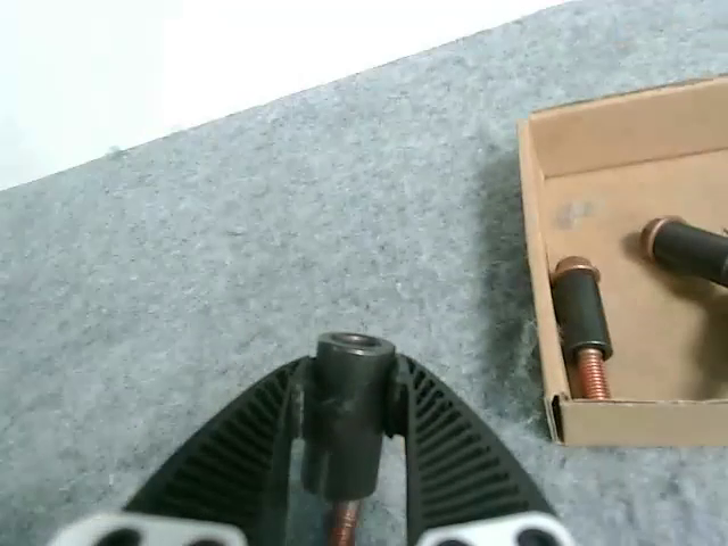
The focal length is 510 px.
> The sleeve located at [347, 415] is how far from the camera? Use cm.
11.3
> I need the actual distance from the surface at [314, 407] to the sleeve located at [347, 415], not the on-screen one. Use cm.
0.8
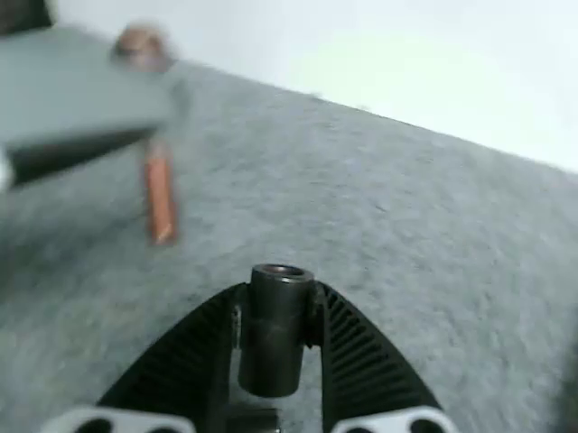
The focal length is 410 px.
> The dark sleeve located at [275, 329] is how far from the camera? Use cm.
11.2
> I need the actual distance from the surface at [327, 51] to the dark sleeve located at [275, 329], not the on-screen one. Use cm.
40.9
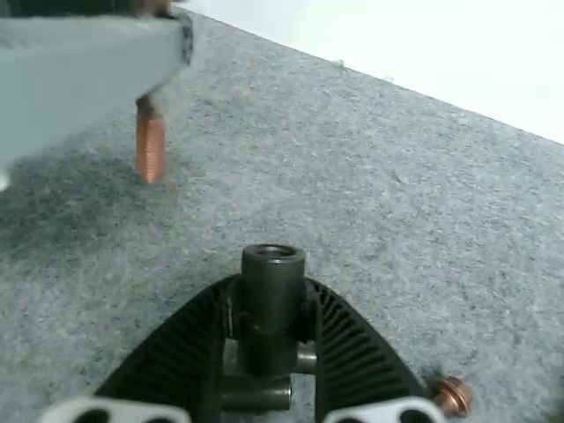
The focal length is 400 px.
> The surface at [188, 354] is how far from the camera? Use cm.
8.9
> I need the actual distance from the black sleeve located at [272, 270] to the upright sleeve located at [269, 287], not the on-screen one. Use cm.
0.5
